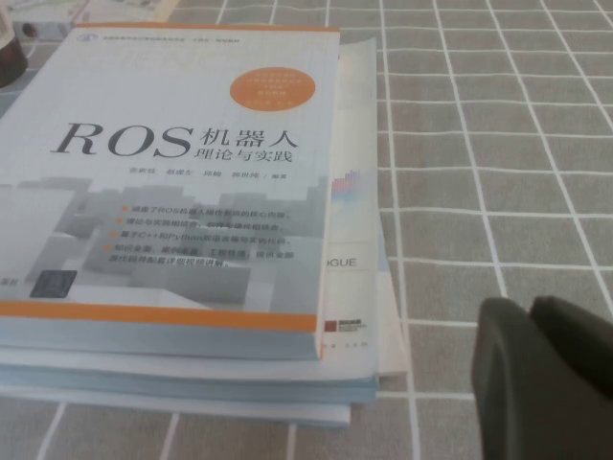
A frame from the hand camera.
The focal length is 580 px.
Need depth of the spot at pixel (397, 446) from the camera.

22.4 cm from the camera.

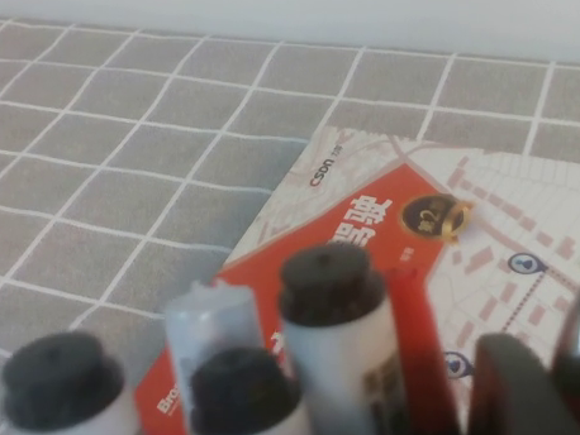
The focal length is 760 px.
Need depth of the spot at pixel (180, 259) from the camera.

32.7 cm from the camera.

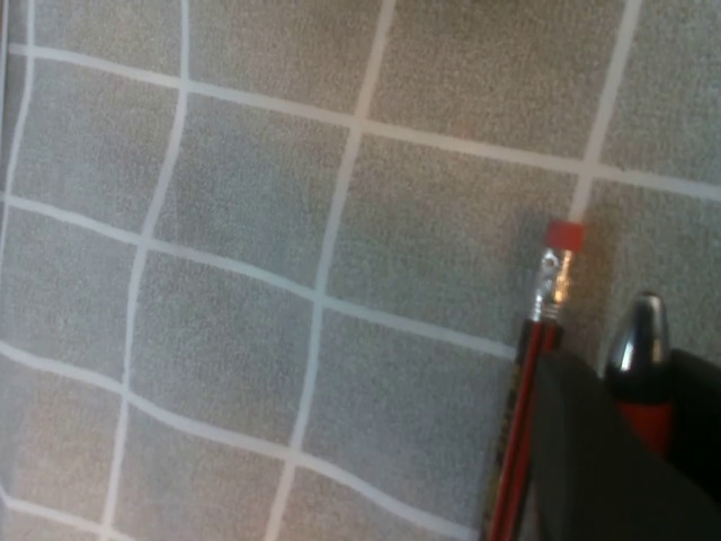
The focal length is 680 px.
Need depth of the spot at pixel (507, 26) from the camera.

13.8 cm from the camera.

